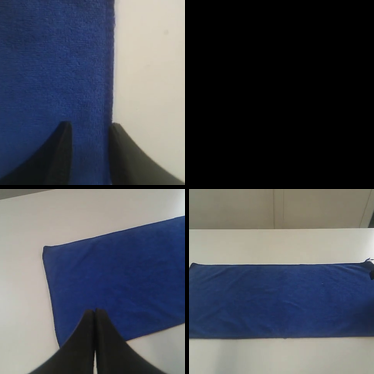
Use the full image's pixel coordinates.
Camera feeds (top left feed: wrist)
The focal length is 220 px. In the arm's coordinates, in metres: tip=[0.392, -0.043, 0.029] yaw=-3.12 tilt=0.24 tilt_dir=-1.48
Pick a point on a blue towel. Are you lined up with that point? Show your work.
Blue towel: pixel (29, 51)
Spot straight below the gripper: (88, 129)
Error right in the picture ≈ -0.038 m
Error up in the picture ≈ 0.048 m
Picture right, in the arm's axes = (cos(yaw), sin(yaw)) = (cos(-3.12), sin(-3.12)) = (-1.000, -0.022)
Picture up, in the arm's axes = (-sin(yaw), cos(yaw)) = (0.022, -1.000)
Move = error right × picture right + error up × picture up = -0.038 × (-1.000, -0.022) + 0.048 × (0.022, -1.000) = (0.039, -0.047) m
New position = tip + move = (0.392, -0.043) + (0.039, -0.047) = (0.431, -0.090) m
Length of the move = √(0.039² + (-0.047)²) = 0.061 m
Lined up (within 0.02 m)? 0.061 ≥ 0.02, so no
